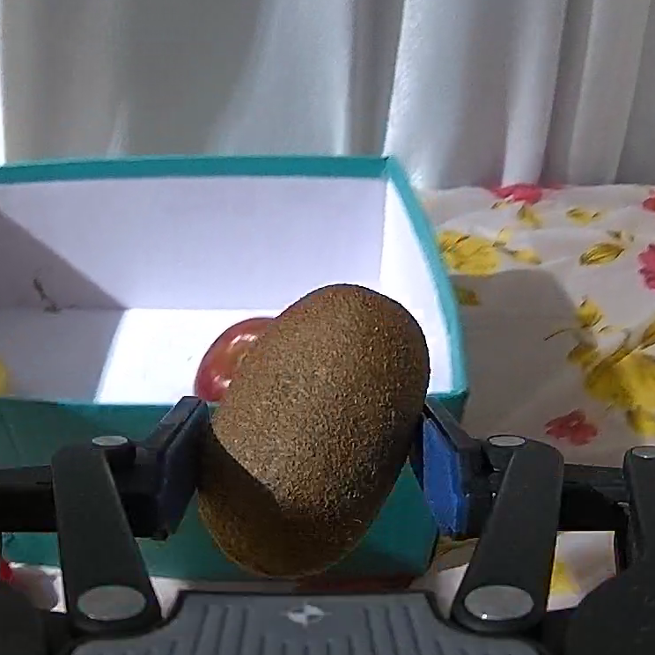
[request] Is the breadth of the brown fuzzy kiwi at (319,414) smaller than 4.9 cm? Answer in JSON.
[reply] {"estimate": true}
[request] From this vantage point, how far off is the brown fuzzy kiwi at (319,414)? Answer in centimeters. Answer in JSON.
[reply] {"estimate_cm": 11.6}
